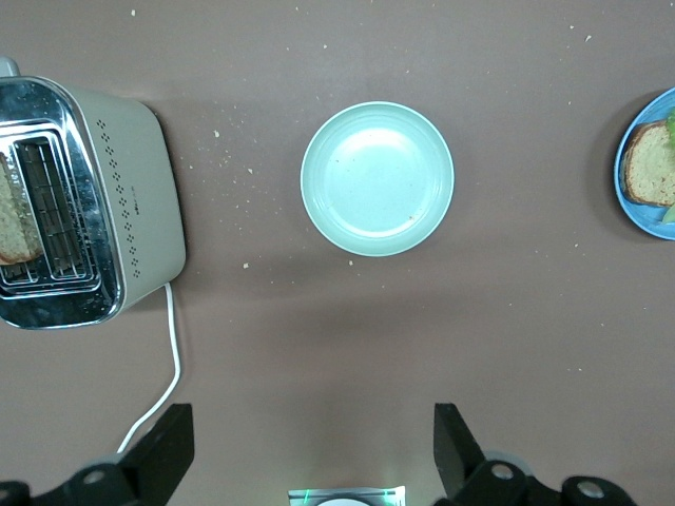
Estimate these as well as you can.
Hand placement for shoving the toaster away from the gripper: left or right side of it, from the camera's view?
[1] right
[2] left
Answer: 1
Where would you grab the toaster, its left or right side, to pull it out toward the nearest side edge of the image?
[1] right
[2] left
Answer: 2
